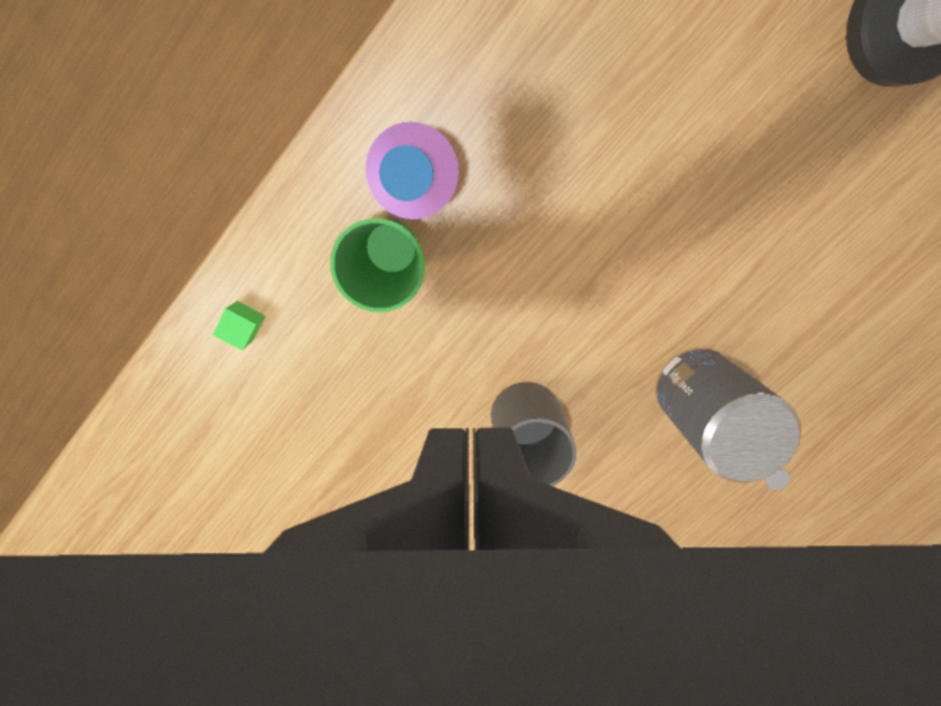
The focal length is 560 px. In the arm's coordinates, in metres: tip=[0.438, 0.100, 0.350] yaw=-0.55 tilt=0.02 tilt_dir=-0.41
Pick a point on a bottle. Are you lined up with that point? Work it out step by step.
Bottle: at (412, 169)
Where the gripper would land: (461, 237)
Offset right in the picture ≈ -0.026 m
Offset up in the picture ≈ 0.057 m
Picture right, in the arm's axes = (cos(yaw), sin(yaw)) = (cos(-0.55), sin(-0.55)) = (0.853, -0.523)
Picture up, in the arm's axes = (-sin(yaw), cos(yaw)) = (0.523, 0.853)
Move = offset right · picture right + offset up · picture up = -0.026 · (0.853, -0.523) + 0.057 · (0.523, 0.853) = (0.008, 0.062) m
New position = tip + move = (0.438, 0.100) + (0.008, 0.062) = (0.446, 0.162) m
Length of the move = √(0.008² + 0.062²) = 0.063 m
Lined up (within 0.02 m)? 0.063 ≥ 0.02, so no
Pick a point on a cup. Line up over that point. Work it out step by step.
Cup: at (377, 264)
Where the gripper would land: (461, 237)
Offset right in the picture ≈ -0.070 m
Offset up in the picture ≈ -0.021 m
Picture right, in the arm's axes = (cos(yaw), sin(yaw)) = (cos(-0.55), sin(-0.55)) = (0.853, -0.523)
Picture up, in the arm's axes = (-sin(yaw), cos(yaw)) = (0.523, 0.853)
Move = offset right · picture right + offset up · picture up = -0.070 · (0.853, -0.523) + (-0.021) · (0.523, 0.853) = (-0.071, 0.019) m
New position = tip + move = (0.438, 0.100) + (-0.071, 0.019) = (0.367, 0.119) m
Length of the move = √((-0.071)² + 0.019²) = 0.073 m
Already lined up (within 0.02 m)? 0.073 ≥ 0.02, so no
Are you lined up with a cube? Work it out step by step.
Cube: at (238, 325)
Where the gripper would land: (461, 237)
Offset right in the picture ≈ -0.185 m
Offset up in the picture ≈ -0.065 m
Picture right, in the arm's axes = (cos(yaw), sin(yaw)) = (cos(-0.55), sin(-0.55)) = (0.853, -0.523)
Picture up, in the arm's axes = (-sin(yaw), cos(yaw)) = (0.523, 0.853)
Move = offset right · picture right + offset up · picture up = -0.185 · (0.853, -0.523) + (-0.065) · (0.523, 0.853) = (-0.192, 0.041) m
New position = tip + move = (0.438, 0.100) + (-0.192, 0.041) = (0.246, 0.141) m
Length of the move = √((-0.192)² + 0.041²) = 0.196 m
Lined up (within 0.02 m)? 0.196 ≥ 0.02, so no
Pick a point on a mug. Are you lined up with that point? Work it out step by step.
Mug: at (537, 439)
Where the gripper would land: (461, 237)
Offset right in the picture ≈ 0.068 m
Offset up in the picture ≈ -0.189 m
Picture right, in the arm's axes = (cos(yaw), sin(yaw)) = (cos(-0.55), sin(-0.55)) = (0.853, -0.523)
Picture up, in the arm's axes = (-sin(yaw), cos(yaw)) = (0.523, 0.853)
Move = offset right · picture right + offset up · picture up = 0.068 · (0.853, -0.523) + (-0.189) · (0.523, 0.853) = (-0.041, -0.197) m
New position = tip + move = (0.438, 0.100) + (-0.041, -0.197) = (0.397, -0.097) m
Length of the move = √((-0.041)² + (-0.197)²) = 0.201 m
Lined up (within 0.02 m)? 0.201 ≥ 0.02, so no
